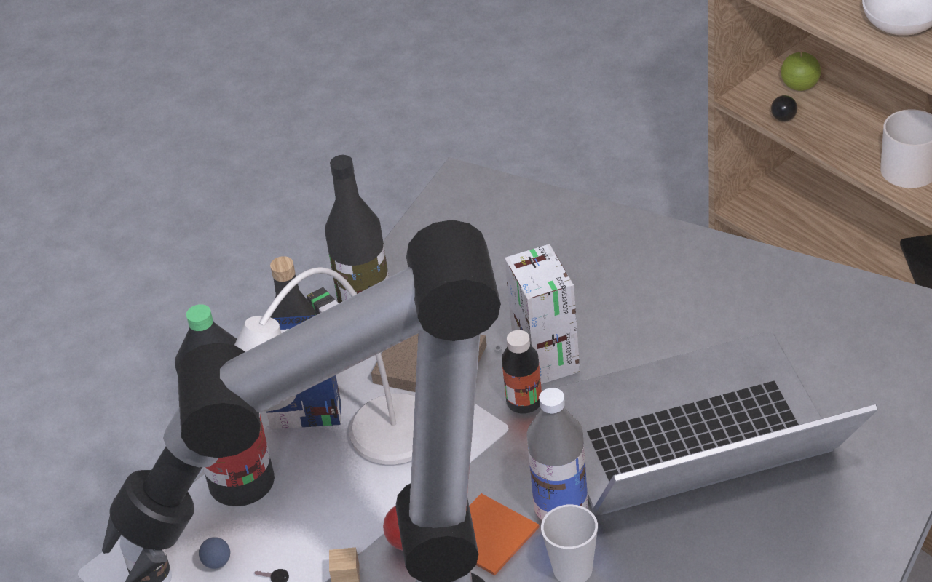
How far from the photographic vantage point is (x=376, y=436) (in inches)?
102.72

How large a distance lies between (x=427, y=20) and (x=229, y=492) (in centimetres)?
239.8

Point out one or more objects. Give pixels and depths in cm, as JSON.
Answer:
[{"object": "bottle", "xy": [556, 456], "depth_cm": 238.8}, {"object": "laptop", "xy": [697, 420], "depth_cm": 258.8}]

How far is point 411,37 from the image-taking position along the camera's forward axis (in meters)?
4.709

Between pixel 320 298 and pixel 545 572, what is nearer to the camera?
pixel 545 572

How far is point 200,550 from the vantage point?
8.127 feet

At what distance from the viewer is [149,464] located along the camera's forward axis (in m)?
3.788

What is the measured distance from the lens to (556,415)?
237.0 cm

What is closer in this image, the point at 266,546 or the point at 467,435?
the point at 467,435

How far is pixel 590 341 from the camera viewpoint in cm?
272.9

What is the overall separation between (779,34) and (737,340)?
0.788 m

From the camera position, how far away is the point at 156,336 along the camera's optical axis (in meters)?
4.042

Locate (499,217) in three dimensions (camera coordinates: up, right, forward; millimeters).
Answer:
(109, 50, 2932)

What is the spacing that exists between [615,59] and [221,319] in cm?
116.1

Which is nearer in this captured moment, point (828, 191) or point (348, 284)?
point (348, 284)

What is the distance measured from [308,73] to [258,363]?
2.636m

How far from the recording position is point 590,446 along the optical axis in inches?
101.33

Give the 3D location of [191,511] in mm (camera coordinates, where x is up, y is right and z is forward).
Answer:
(-247, -307, 2199)
